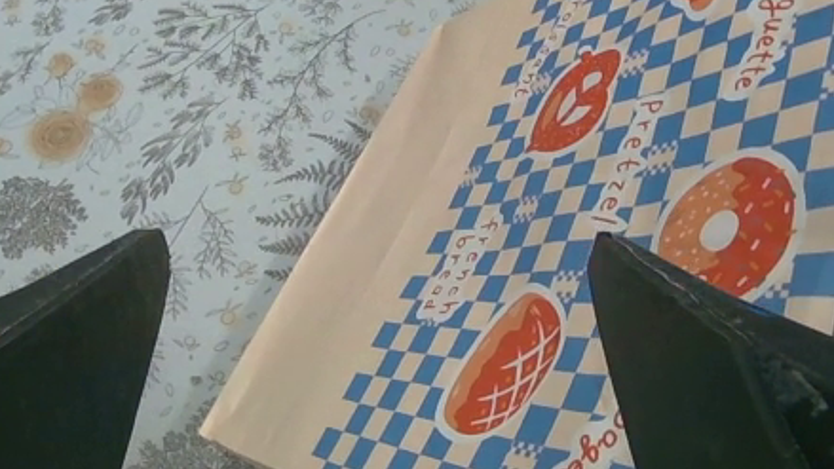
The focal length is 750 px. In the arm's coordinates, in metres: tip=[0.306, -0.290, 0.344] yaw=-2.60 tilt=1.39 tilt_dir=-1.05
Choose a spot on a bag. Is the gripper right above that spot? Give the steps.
Bag: at (660, 92)
Going straight down, the gripper lands at: (334, 465)
Gap right in the picture ~ 0.106 m
Gap up in the picture ~ 0.094 m
Picture right, in the arm's axes = (cos(yaw), sin(yaw)) = (cos(-2.60), sin(-2.60)) = (-0.857, -0.516)
Picture up, in the arm's axes = (-sin(yaw), cos(yaw)) = (0.516, -0.857)
Move = gap right * picture right + gap up * picture up = 0.106 * (-0.857, -0.516) + 0.094 * (0.516, -0.857) = (-0.042, -0.135) m
Target = tip + move = (0.306, -0.290) + (-0.042, -0.135) = (0.264, -0.425) m
Length of the move = sqrt((-0.042)**2 + (-0.135)**2) = 0.141 m
Lined up (within 0.02 m)? 0.141 >= 0.02, so no
